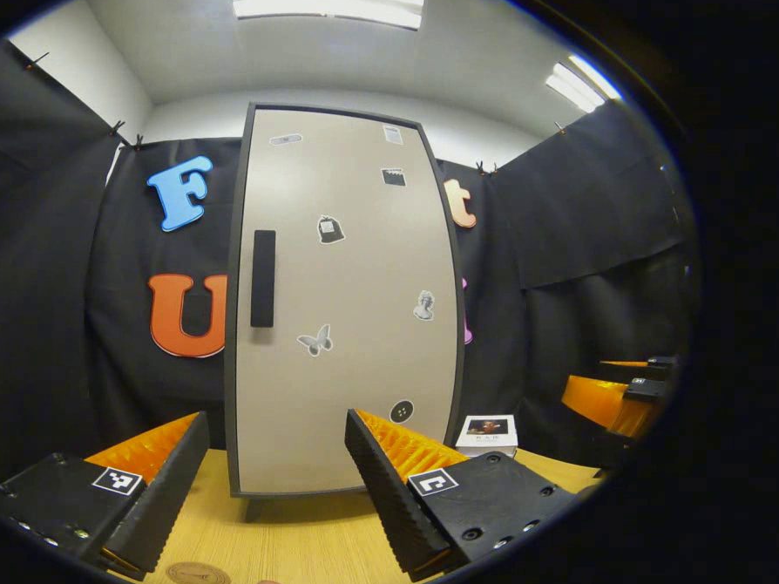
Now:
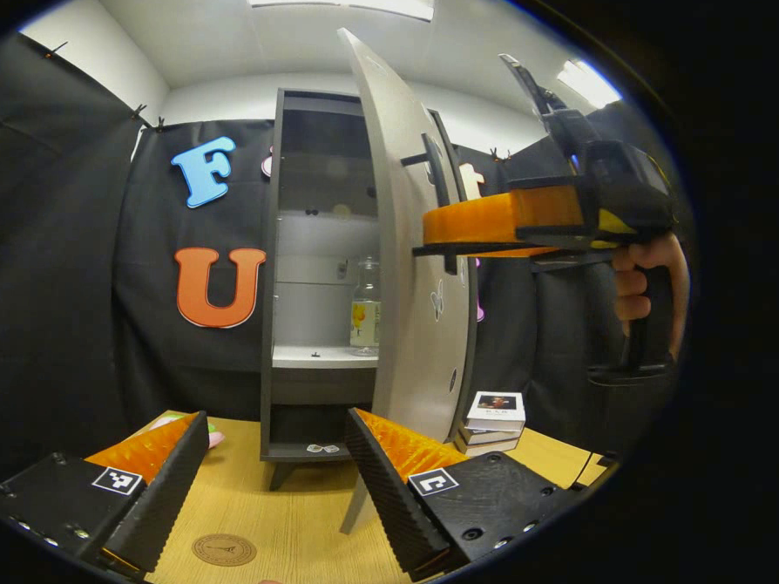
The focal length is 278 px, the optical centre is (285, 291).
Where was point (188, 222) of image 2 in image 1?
[163, 247]
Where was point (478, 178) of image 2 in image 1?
[464, 194]
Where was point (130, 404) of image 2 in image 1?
[106, 432]
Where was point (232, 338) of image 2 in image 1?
[206, 368]
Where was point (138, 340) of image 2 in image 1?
[112, 367]
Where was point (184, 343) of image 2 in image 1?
[158, 373]
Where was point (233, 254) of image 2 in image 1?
[207, 281]
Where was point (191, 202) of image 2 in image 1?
[166, 225]
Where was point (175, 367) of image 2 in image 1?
[150, 396]
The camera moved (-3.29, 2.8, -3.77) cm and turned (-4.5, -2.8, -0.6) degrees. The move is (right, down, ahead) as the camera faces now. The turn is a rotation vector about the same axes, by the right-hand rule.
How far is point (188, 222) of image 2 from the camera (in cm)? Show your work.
Match in image 1: (163, 247)
Lens distortion: too large to triangulate
Estimated depth ~ 92.1 cm
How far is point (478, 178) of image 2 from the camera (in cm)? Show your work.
Match in image 1: (464, 194)
Lens distortion: too large to triangulate
Estimated depth ~ 95.0 cm
